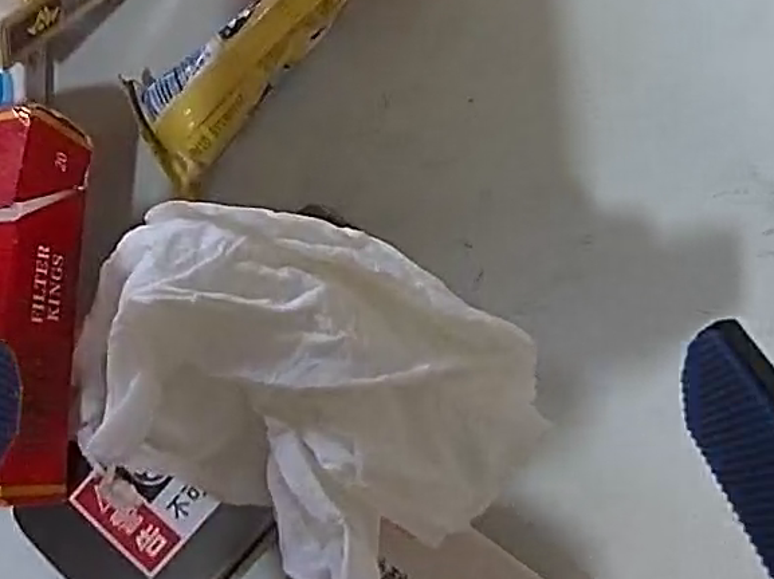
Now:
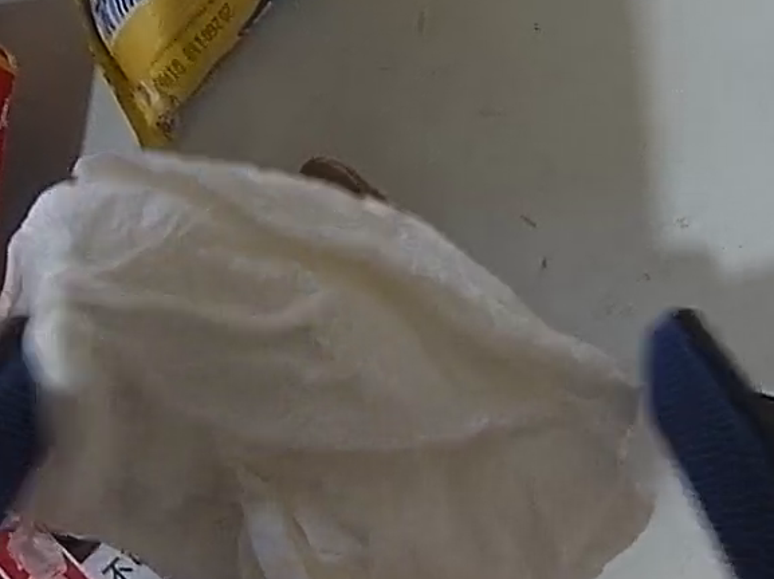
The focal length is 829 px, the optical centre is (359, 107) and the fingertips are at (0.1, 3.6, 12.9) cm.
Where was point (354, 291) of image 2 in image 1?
[339, 285]
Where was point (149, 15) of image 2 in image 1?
[185, 105]
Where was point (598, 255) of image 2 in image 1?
[521, 266]
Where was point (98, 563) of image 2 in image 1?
[166, 498]
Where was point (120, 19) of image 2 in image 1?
[162, 107]
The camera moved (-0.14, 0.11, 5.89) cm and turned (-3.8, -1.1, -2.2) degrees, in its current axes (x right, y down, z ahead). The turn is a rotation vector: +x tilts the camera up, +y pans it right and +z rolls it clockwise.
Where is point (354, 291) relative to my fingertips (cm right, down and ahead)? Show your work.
Match in image 1: (339, 285)
Lens distortion: small
With the camera's turn undone = (339, 285) rotated by (3.8, 1.1, 2.2) degrees = (349, 228)
Parallax in y = 228 - 291 = -63 px
Pixels from centre = 228 - 107 = 121 px
Depth = (focal length * move down - pixels from centre * move ahead) / parallax = (829 * 0.11 - 121 * 5.89) / (-63) = (91.19 - 712.69) / (-63) = -621.5 / (-63) = 9.9 cm
Right of the camera = (x - centre x) * depth / focal length = (354 - 359) * 9.9 / 829 = -0.1 cm
Down from the camera = (y - centre y) * depth / focal length = (291 - 107) * 9.9 / 829 = 2.2 cm
Offset = (right, down, depth) - fingertips = (-0.1, 2.2, 9.9) - (0.1, 3.6, 12.9) = (-0.2, -1.4, -3.0) cm
Would closing now pinch that exact spot? no
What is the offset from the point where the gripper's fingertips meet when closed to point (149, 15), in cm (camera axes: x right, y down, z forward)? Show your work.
Match in image 1: (185, 105)
Lens distortion: small
With the camera's turn undone = (185, 105) rotated by (3.8, 1.1, 2.2) degrees = (202, 44)
Parallax in x = 202 - 149 = 53 px
Pixels from centre = 202 - 359 = -157 px
Depth = (focal length * move right - pixels from centre * move ahead) / parallax = (829 * (-0.14) - (-157) * 5.89) / 53 = (-116.06 - (-924.73)) / 53 = 808.67 / 53 = 15.3 cm
Right of the camera ~ -4.0 cm
Down from the camera ~ -1.8 cm
Offset = (right, down, depth) - fingertips = (-4.0, -1.8, 15.3) - (0.1, 3.6, 12.9) = (-4.1, -5.4, 2.4) cm
Would closing now pinch that exact spot? no
